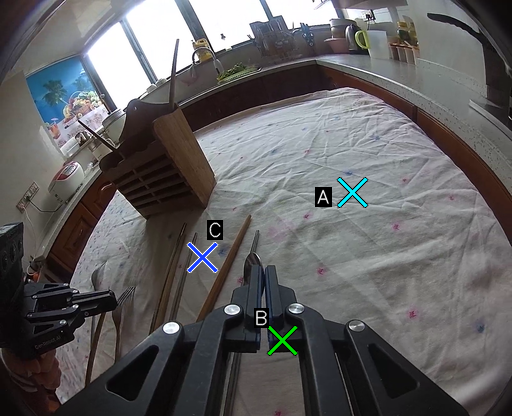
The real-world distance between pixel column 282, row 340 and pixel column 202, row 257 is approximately 16 cm.
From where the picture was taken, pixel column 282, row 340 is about 7 cm away.
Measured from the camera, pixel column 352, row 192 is 20 cm away.
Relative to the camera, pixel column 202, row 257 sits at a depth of 21 cm.
